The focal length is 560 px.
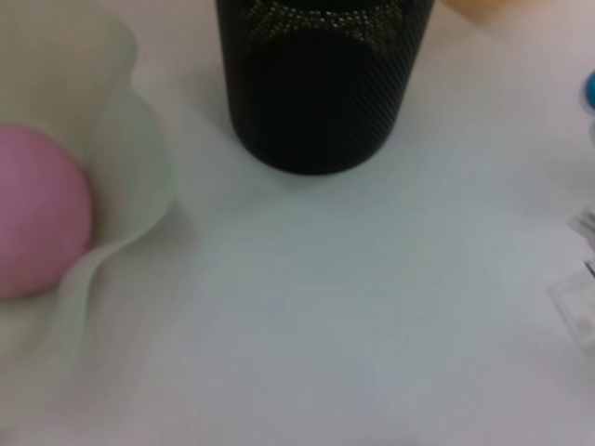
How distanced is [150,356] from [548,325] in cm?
15.8

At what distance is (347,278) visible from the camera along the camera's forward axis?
23.6 centimetres

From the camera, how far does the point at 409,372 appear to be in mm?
220

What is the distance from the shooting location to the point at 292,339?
22.5 centimetres

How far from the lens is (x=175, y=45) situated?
28.9 centimetres

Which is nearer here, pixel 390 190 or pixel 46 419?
pixel 46 419

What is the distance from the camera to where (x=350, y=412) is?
0.213 metres

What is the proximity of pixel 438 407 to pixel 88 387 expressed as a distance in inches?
5.21

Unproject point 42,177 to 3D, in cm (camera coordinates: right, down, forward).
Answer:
(-8.6, -1.7, 19.8)

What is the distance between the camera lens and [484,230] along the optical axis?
245 millimetres

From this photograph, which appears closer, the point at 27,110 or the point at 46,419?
the point at 46,419

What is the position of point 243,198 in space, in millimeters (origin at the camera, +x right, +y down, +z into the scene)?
(-21, -12, 252)

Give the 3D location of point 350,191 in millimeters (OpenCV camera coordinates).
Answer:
(27, -15, 253)

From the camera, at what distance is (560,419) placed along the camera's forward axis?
0.213m

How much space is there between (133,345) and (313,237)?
85 mm

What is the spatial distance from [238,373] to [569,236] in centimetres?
15.1

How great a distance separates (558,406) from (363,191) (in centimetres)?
11.4

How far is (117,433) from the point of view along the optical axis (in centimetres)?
21.1

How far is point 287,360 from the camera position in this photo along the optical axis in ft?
0.727

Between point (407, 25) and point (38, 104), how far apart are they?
0.161 m
